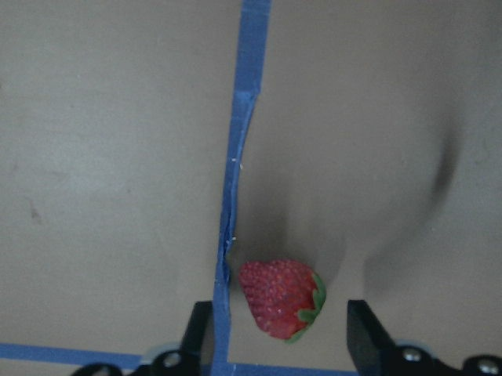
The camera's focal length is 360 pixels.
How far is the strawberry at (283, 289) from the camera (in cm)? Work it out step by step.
True size: about 3.0 cm
Opposite edges: (272, 261), (301, 333)
Apparent size = sqrt((301 - 272)^2 + (333 - 261)^2) = 78 px
Distance from the camera = focal length * true size / apparent size = 360 * 3.0 / 78 = 13.8 cm
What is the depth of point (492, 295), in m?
0.170
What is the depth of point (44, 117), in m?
0.139
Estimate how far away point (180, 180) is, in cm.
14.9
